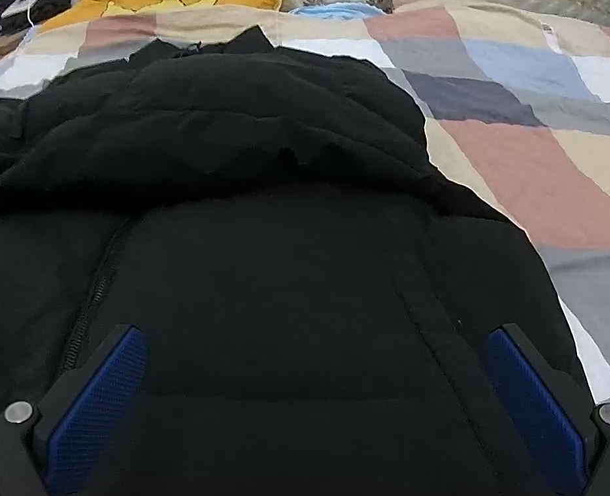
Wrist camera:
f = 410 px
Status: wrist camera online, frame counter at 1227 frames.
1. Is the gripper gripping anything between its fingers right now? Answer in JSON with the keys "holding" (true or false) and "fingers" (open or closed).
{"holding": false, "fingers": "open"}
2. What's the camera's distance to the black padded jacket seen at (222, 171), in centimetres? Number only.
27.4
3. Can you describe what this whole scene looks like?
A black padded jacket with a visible zip is lying on a multicoloured checked fabric that looks like bedding. Two gripper fingers with blue ridged pads reach in from the lower corners, and bits of yellow and light blue fabric show along the top edge.
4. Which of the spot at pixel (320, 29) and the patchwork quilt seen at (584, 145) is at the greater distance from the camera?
spot at pixel (320, 29)
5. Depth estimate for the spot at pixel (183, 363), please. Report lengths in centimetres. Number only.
18.0
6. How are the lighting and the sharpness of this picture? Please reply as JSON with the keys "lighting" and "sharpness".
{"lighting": "soft and even, with the dark areas showing little detail", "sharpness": "slightly soft, but the main things are recognisable"}
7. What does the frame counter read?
1227 frames
